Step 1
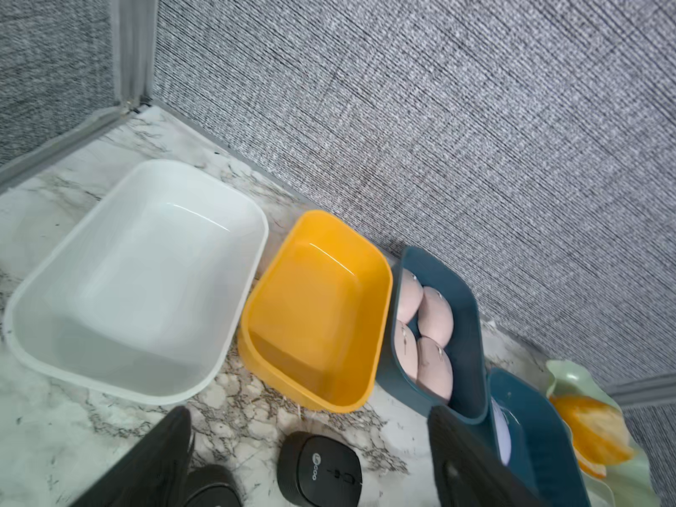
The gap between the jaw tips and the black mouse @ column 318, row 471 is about 22.2 cm.
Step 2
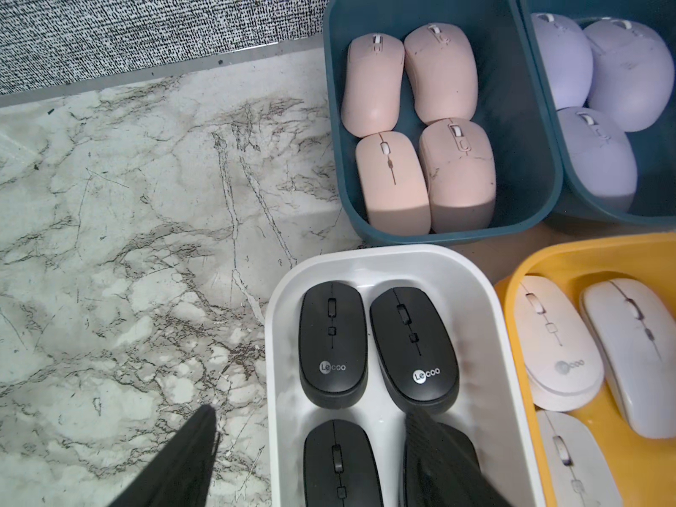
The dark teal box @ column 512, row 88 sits 28.8 cm from the gripper's fingertips.
